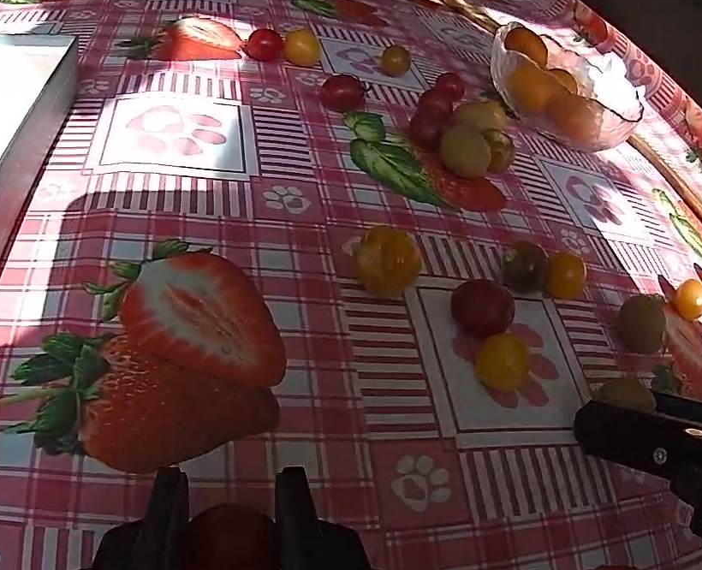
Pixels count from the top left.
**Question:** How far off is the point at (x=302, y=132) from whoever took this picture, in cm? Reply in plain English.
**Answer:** The distance between the lens and the point at (x=302, y=132) is 26 cm.

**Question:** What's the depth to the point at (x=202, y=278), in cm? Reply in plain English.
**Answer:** Looking through the camera, the point at (x=202, y=278) is about 17 cm away.

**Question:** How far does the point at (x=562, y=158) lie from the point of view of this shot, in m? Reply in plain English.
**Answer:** The depth of the point at (x=562, y=158) is 0.33 m.

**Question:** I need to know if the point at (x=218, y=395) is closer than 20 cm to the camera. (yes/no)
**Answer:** yes

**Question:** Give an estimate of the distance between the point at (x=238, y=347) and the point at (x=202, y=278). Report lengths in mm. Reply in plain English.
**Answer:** The point at (x=202, y=278) lies at a distance from the point at (x=238, y=347) of about 30 mm.

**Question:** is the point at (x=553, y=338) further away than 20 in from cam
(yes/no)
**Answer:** no

